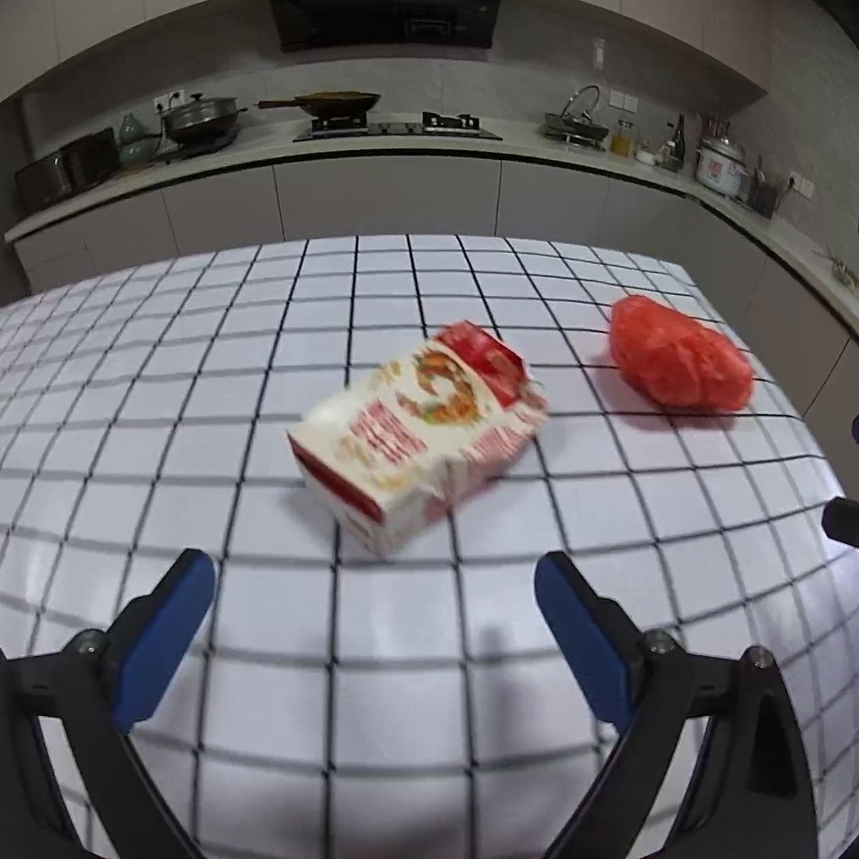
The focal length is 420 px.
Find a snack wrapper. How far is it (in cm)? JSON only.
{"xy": [406, 443], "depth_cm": 15.7}
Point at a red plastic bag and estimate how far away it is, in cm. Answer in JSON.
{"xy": [670, 356], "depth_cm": 16.8}
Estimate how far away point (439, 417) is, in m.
0.164
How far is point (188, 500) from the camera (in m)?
0.172
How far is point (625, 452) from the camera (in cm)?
17.8
